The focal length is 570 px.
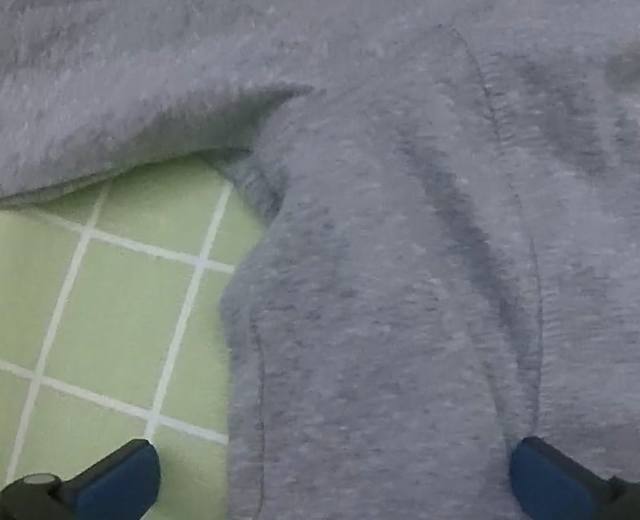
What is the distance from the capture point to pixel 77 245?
0.164 m

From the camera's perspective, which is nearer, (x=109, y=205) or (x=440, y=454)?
(x=440, y=454)

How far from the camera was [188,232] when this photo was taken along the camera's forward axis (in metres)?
0.167

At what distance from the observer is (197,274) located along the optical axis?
0.163 metres

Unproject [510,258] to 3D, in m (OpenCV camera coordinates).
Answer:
(0.053, -0.001, 0.151)

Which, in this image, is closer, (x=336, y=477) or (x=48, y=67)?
(x=336, y=477)

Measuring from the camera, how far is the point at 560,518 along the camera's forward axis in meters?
0.106

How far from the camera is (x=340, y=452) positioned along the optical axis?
14.2 cm

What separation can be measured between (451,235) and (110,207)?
10.4 centimetres

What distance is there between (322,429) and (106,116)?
11.1 cm

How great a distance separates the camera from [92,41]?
0.179m

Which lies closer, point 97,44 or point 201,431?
point 201,431

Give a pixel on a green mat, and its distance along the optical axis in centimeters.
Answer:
(67, 307), 15.9 centimeters

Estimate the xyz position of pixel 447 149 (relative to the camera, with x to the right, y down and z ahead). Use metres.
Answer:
(0.037, -0.033, 0.161)

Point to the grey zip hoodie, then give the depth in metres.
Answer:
(489, 123), 0.167 metres

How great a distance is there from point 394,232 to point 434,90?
0.051m

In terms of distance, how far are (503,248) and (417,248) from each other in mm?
24

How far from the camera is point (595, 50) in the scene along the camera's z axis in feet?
0.583

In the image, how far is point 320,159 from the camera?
16.0 cm
